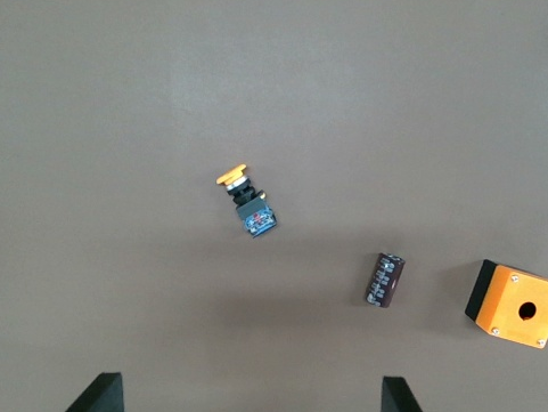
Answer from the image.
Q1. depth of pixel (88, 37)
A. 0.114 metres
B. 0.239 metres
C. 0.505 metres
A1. C

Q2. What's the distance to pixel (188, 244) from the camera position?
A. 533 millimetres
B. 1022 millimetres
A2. A

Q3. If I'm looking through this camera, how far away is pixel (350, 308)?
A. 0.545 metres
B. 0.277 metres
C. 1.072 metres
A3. A

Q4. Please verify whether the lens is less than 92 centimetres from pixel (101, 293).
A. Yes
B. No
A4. A

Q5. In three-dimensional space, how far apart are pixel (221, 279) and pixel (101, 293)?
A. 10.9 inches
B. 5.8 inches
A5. B

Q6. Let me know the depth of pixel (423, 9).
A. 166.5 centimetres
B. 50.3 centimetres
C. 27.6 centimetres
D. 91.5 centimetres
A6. B

